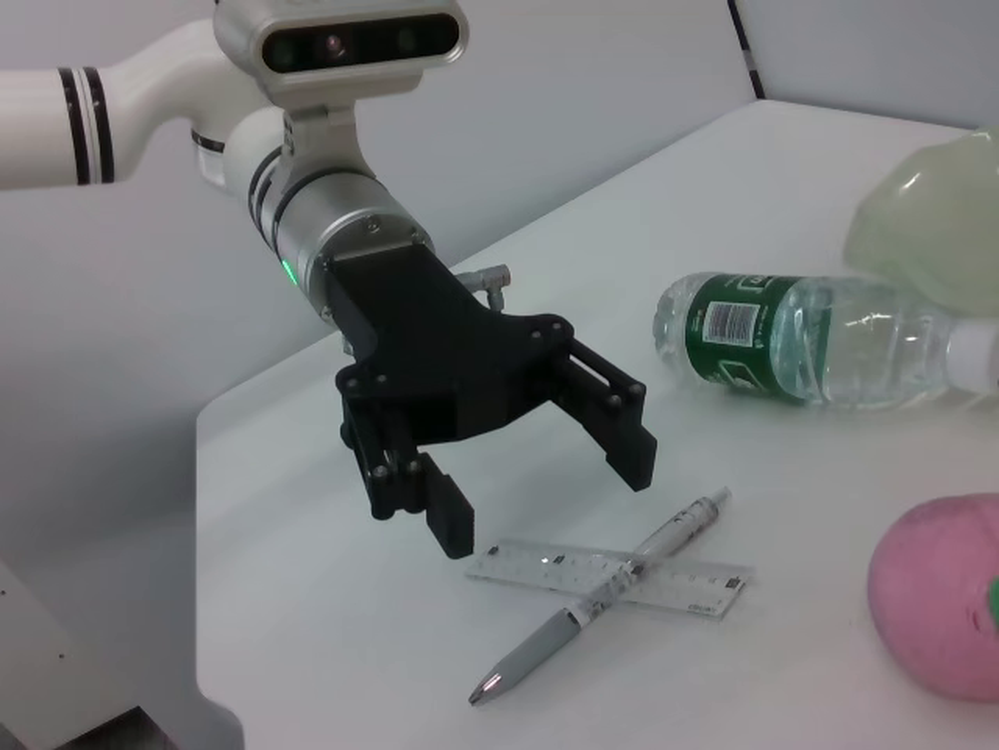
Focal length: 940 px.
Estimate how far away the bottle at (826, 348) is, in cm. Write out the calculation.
Physical size ≈ 5.9 cm
Opposite edges: (824, 403), (829, 278)
Size in pixels = √((829 − 824)² + (403 − 278)²) = 125 px
Depth = focal length × physical size ÷ size in pixels = 940 × 5.9 ÷ 125 = 44.4 cm
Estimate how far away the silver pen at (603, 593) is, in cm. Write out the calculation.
Physical size ≈ 15.1 cm
Opposite edges: (470, 703), (728, 491)
Size in pixels = √((728 − 470)² + (703 − 491)²) = 334 px
Depth = focal length × physical size ÷ size in pixels = 940 × 15.1 ÷ 334 = 42.5 cm
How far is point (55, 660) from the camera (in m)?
1.570
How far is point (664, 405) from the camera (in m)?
0.532
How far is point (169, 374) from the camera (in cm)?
84.8
